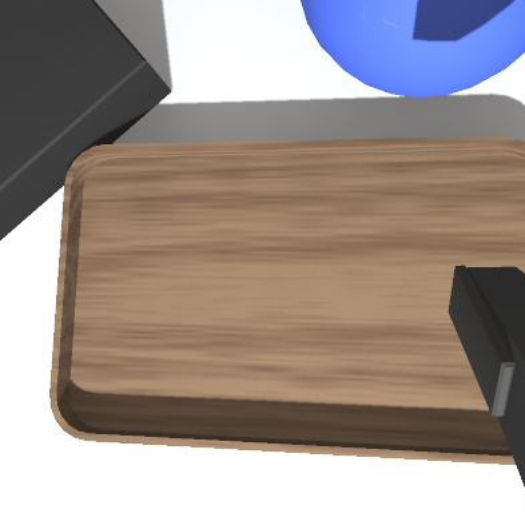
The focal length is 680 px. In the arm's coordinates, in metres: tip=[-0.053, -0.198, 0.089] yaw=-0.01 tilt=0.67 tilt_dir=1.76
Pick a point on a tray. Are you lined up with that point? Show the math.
Tray: pixel (289, 291)
Where the gripper would land, going straight down: (290, 310)
Offset right in the picture ≈ 0.000 m
Offset up in the picture ≈ 0.005 m
Picture right, in the arm's axes = (cos(yaw), sin(yaw)) = (cos(-0.01), sin(-0.01)) = (1.000, -0.010)
Picture up, in the arm's axes = (-sin(yaw), cos(yaw)) = (0.010, 1.000)
Move = offset right × picture right + offset up × picture up = 0.000 × (1.000, -0.010) + 0.005 × (0.010, 1.000) = (0.000, 0.005) m
Goal = tip + move = (-0.053, -0.198) + (0.000, 0.005) = (-0.053, -0.193) m
Distance to move = √(0.000² + 0.005²) = 0.005 m
Lined up (within 0.02 m)? 0.005 < 0.02, so yes
